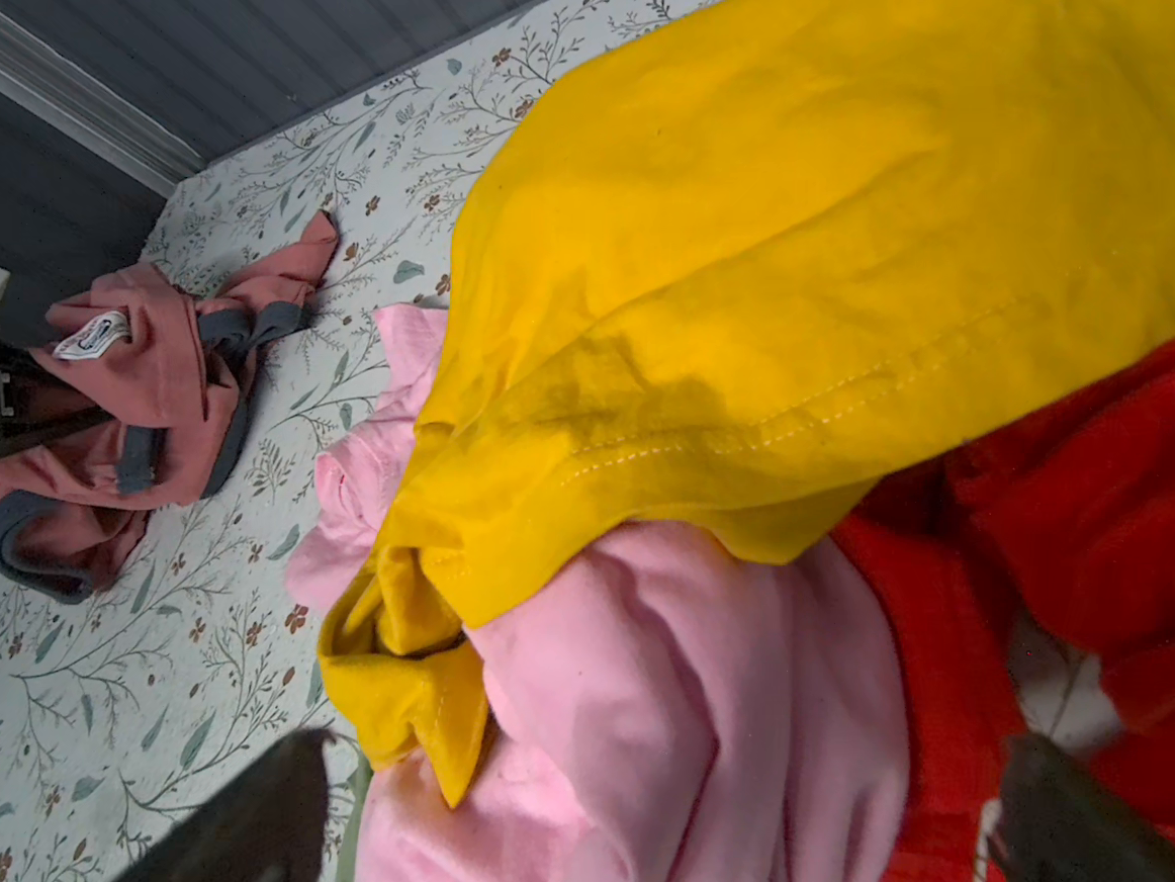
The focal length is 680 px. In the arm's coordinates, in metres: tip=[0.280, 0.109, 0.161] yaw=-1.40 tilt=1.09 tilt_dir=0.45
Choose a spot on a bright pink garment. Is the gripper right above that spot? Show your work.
Bright pink garment: at (655, 789)
Where the gripper would land: (809, 788)
Error right in the image: about -0.020 m
Error up in the image: about -0.001 m
Image right, in the arm's axes = (cos(yaw), sin(yaw)) = (cos(-1.40), sin(-1.40)) = (0.170, -0.985)
Image up, in the arm's axes = (-sin(yaw), cos(yaw)) = (0.985, 0.170)
Move = error right * image right + error up * image up = -0.020 * (0.170, -0.985) + (-0.001) * (0.985, 0.170) = (-0.004, 0.020) m
New position = tip + move = (0.280, 0.109) + (-0.004, 0.020) = (0.276, 0.129) m
Distance to move = sqrt((-0.004)^2 + 0.020^2) = 0.02040 m
Lined up (within 0.02 m)? 0.02040 >= 0.02, so no
